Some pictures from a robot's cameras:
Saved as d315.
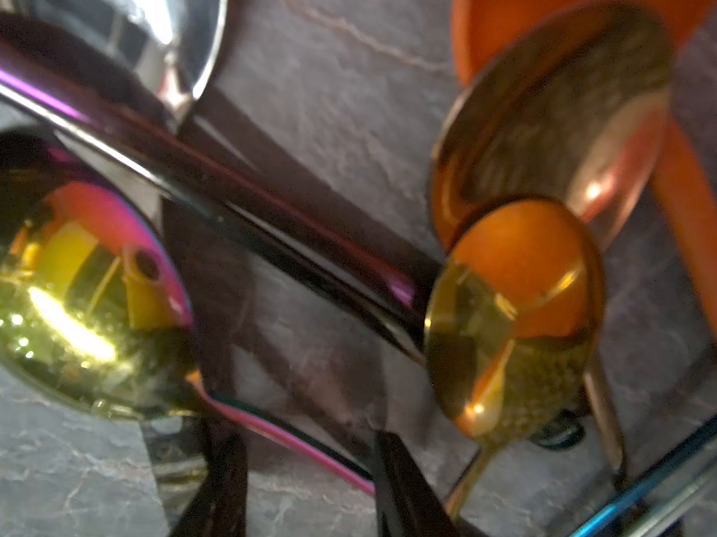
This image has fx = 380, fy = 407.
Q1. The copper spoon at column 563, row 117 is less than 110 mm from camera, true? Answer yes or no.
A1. yes

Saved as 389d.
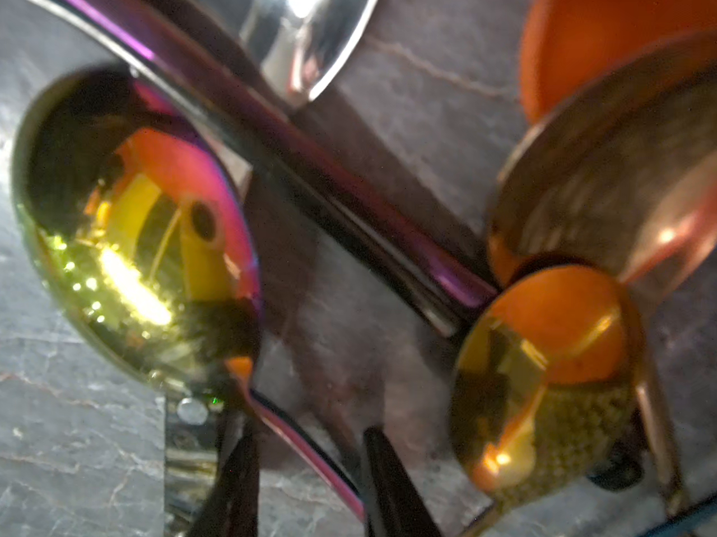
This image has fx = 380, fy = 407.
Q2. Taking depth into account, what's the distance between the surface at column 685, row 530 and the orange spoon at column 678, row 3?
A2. approx 129 mm

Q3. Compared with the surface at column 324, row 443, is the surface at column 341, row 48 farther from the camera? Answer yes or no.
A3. no

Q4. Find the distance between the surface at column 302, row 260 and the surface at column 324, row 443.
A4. ~49 mm

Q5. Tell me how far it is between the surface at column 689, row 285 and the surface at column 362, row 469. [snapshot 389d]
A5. Best guess: 78 mm.

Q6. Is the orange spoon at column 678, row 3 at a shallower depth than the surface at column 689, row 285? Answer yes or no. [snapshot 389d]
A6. yes

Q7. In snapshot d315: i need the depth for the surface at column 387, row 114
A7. Somewhere near 68 mm.

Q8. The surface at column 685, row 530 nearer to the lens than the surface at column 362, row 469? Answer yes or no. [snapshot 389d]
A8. no

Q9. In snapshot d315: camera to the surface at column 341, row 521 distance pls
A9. 116 mm or so.

